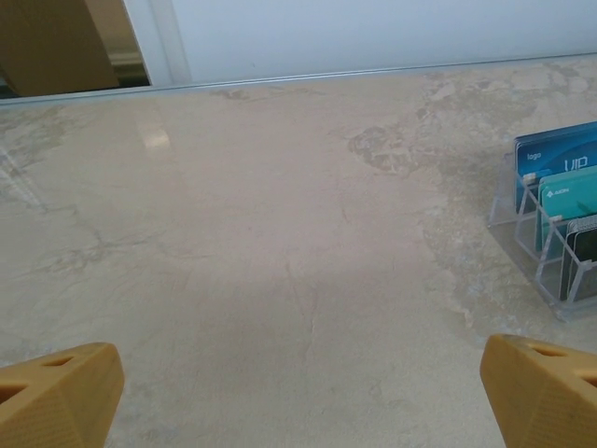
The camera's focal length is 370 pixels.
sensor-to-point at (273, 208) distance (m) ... 0.344
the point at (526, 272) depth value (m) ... 0.290
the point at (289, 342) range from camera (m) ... 0.261
